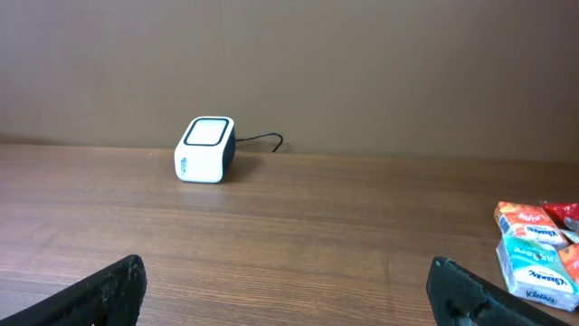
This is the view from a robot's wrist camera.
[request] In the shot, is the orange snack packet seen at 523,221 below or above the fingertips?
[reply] above
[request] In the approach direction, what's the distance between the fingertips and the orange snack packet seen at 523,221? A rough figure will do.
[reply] 23 cm
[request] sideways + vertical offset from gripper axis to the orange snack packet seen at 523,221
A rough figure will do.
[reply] right by 30 cm / down by 15 cm
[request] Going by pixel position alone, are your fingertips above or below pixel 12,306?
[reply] above
